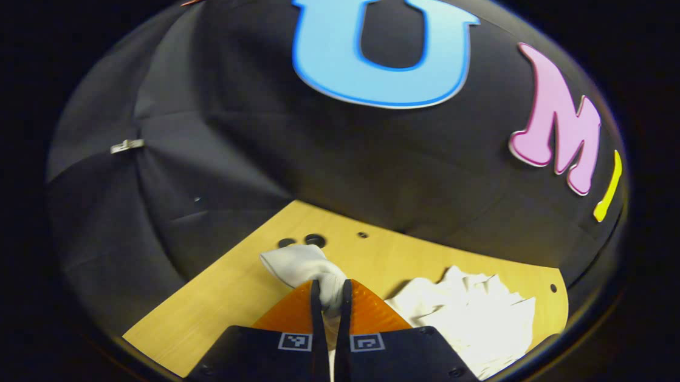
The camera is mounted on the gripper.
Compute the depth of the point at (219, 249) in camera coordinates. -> The point at (219, 249) sits about 56.7 centimeters away.
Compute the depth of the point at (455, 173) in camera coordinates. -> The point at (455, 173) sits about 33.4 centimeters away.
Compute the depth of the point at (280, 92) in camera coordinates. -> The point at (280, 92) sits about 35.1 centimeters away.
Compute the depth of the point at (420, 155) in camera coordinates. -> The point at (420, 155) sits about 34.3 centimeters away.
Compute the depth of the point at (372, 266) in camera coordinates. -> The point at (372, 266) sits about 38.6 centimeters away.
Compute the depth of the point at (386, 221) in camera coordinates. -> The point at (386, 221) sits about 49.4 centimeters away.
